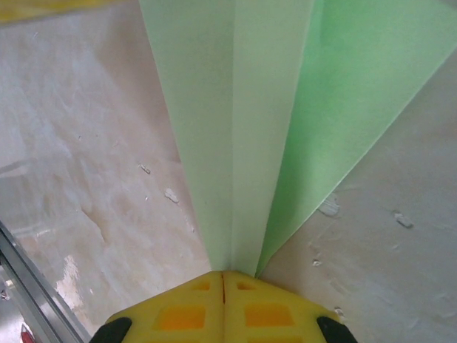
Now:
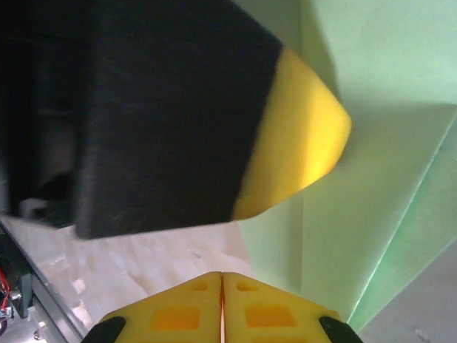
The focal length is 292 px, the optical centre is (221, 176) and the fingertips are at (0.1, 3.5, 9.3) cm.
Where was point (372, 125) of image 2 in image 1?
out of view
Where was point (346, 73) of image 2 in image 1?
out of view
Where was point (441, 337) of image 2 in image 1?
[428, 217]
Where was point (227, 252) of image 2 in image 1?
[175, 159]
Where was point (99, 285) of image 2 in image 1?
[56, 229]
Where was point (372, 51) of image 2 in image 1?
out of view
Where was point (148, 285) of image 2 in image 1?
[100, 219]
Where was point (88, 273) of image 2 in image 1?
[45, 217]
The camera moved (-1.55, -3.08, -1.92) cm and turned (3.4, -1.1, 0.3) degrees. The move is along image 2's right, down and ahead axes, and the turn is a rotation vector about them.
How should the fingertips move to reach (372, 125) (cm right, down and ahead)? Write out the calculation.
Match in image 1: out of view, so can't triangulate
Depth by eye ≈ 7.8 cm
Right of the camera = (x − centre x) × depth / focal length = (372 − 221) × 7.8 / 292 = 4.0 cm
Down from the camera = (y − centre y) × depth / focal length = (125 − 176) × 7.8 / 292 = -1.4 cm
Offset = (right, down, depth) − fingertips = (4.0, -1.4, 7.8) − (0.1, 3.5, 9.3) = (3.9, -4.9, -1.5) cm
Would closing now pinch that exact spot? no
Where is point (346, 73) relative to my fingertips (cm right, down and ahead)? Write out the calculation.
Match in image 1: out of view, so can't triangulate
Depth by eye ≈ 8.1 cm
Right of the camera = (x − centre x) × depth / focal length = (346 − 221) × 8.1 / 292 = 3.5 cm
Down from the camera = (y − centre y) × depth / focal length = (73 − 176) × 8.1 / 292 = -2.9 cm
Offset = (right, down, depth) − fingertips = (3.5, -2.9, 8.1) − (0.1, 3.5, 9.3) = (3.4, -6.4, -1.2) cm
Would closing now pinch that exact spot? no
